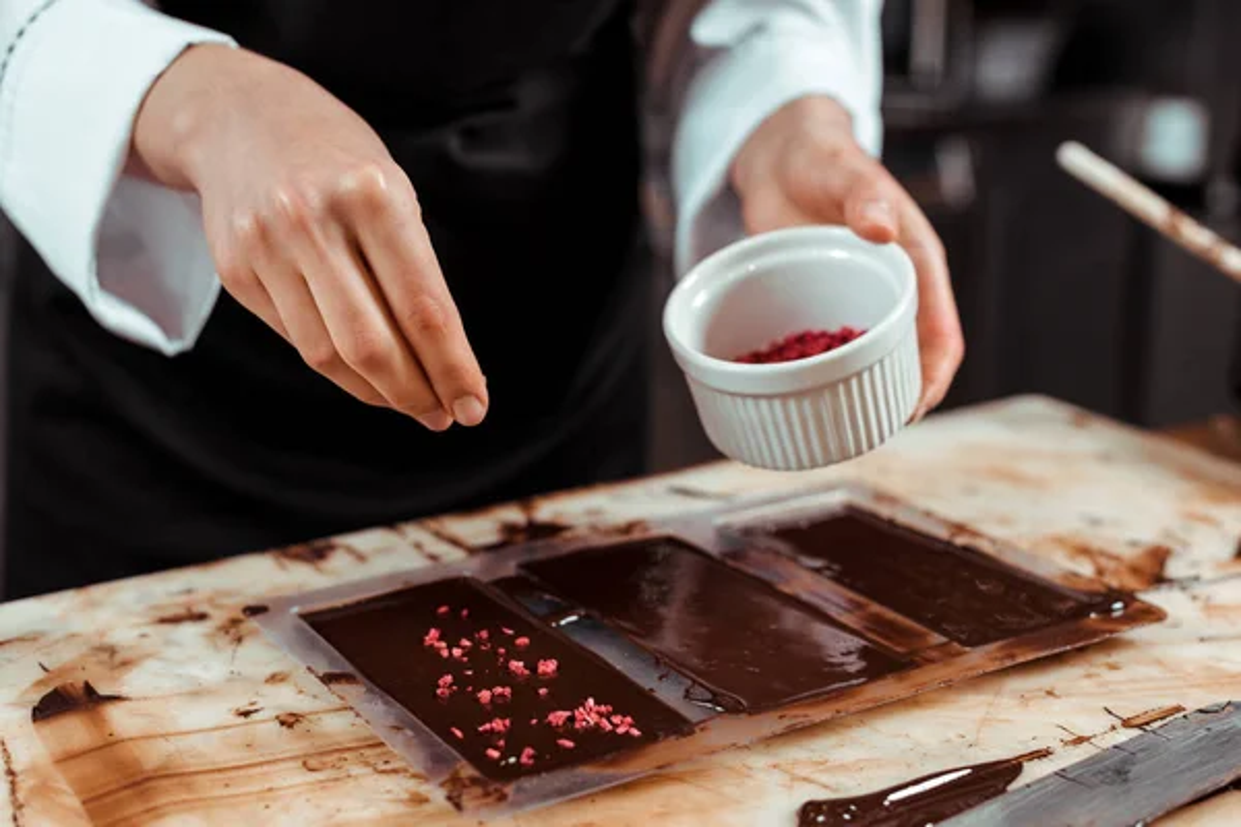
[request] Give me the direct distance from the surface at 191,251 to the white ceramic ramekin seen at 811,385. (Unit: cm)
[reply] 24.1
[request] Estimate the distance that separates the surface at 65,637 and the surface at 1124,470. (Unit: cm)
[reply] 45.0
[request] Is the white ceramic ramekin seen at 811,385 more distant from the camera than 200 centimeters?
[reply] no
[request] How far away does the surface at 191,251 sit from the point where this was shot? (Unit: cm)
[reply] 85.2
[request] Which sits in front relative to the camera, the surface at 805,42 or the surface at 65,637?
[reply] surface at 65,637
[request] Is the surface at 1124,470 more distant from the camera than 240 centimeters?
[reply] no
